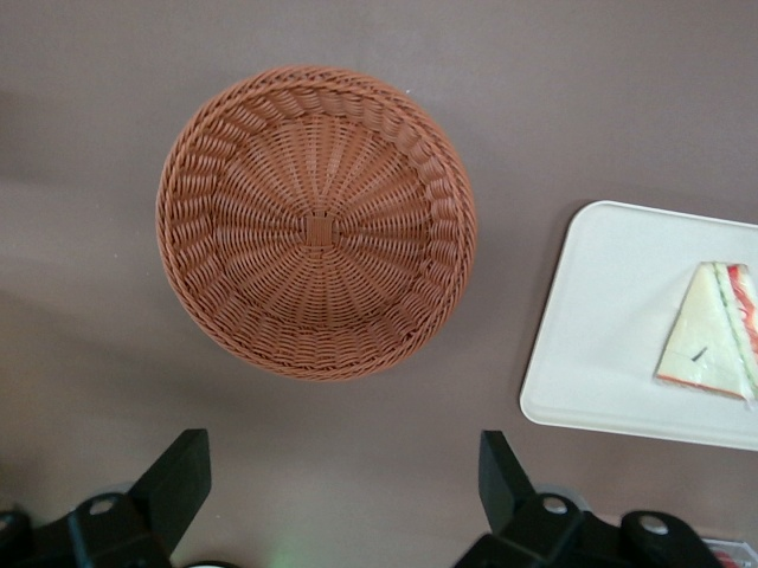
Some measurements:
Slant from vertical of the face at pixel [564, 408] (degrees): 87
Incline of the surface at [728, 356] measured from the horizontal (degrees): 3
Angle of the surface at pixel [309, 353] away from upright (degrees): 37
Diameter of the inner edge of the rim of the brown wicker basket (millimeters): 273
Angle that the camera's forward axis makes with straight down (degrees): 18
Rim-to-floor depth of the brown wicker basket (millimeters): 47
